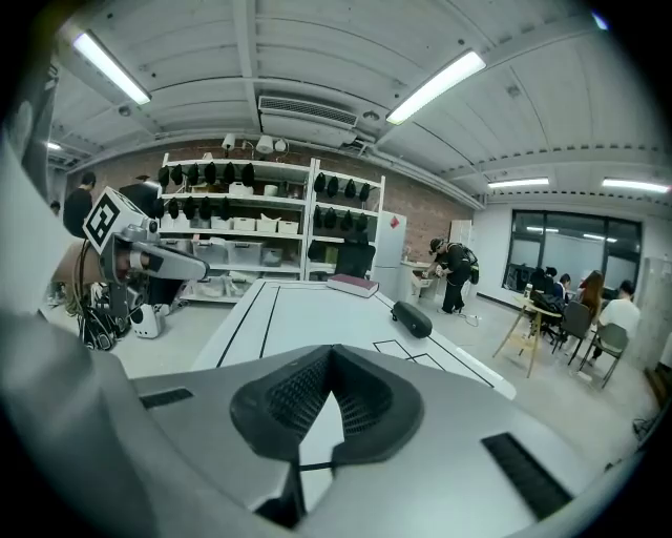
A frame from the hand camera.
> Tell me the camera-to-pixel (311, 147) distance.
Depth: 2.28 metres.
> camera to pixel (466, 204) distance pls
About 3.53 metres.
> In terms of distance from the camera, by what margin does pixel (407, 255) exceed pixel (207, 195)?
Estimated 1.54 metres.
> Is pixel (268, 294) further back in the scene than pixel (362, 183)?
No.
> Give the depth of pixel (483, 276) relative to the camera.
Roughly 3.55 metres from the viewpoint.
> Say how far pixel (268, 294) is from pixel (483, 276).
About 5.36 metres.
